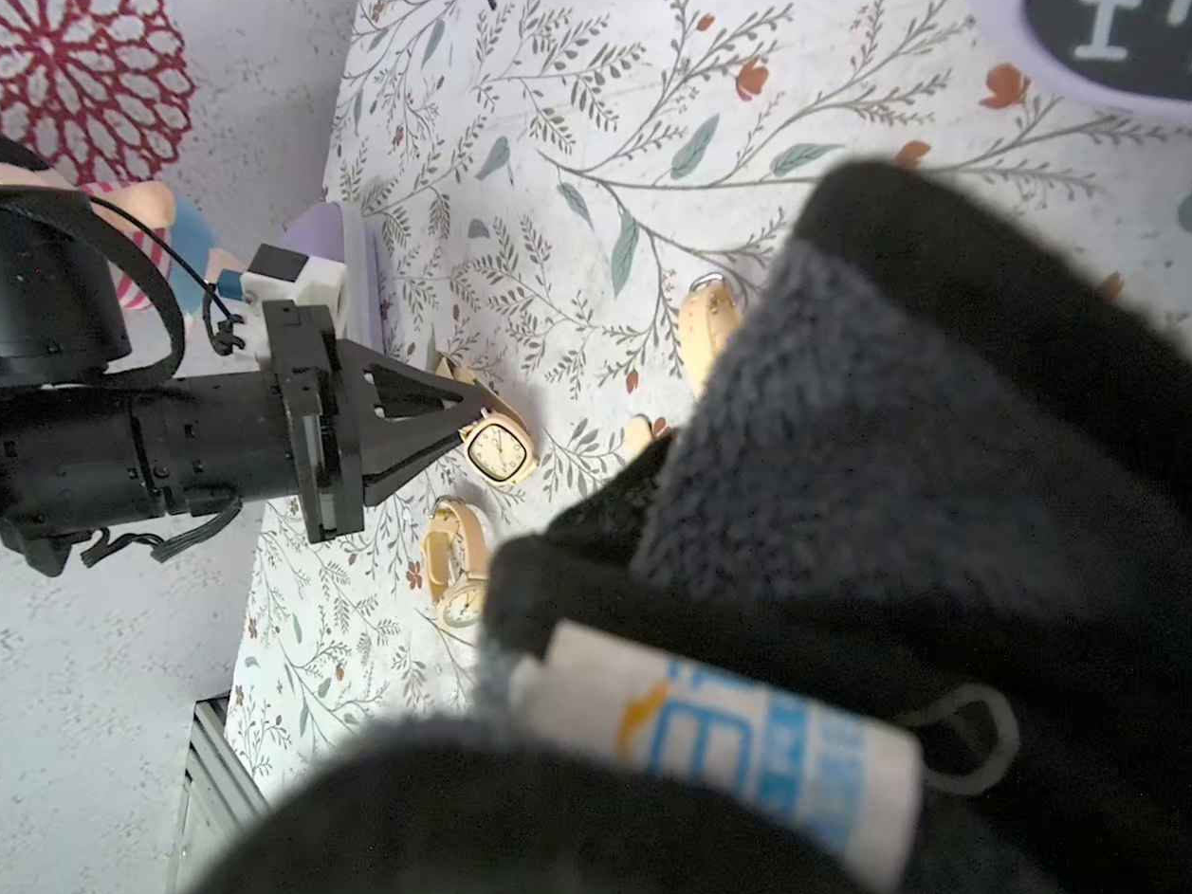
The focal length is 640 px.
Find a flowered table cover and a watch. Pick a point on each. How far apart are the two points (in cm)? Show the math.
Flowered table cover: pixel (591, 135), depth ≈ 33.9 cm
Watch: pixel (452, 538), depth ≈ 38.7 cm
Difference across the image ≈ 21.8 cm
Depth difference = 38.7 − 33.9 = 4.8 cm
Total distance = √(difference across the image² + depth difference²) = √(21.8² + 4.8²) = 22.3 cm
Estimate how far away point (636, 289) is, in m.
0.317
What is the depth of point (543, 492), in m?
0.355
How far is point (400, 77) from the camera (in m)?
0.454
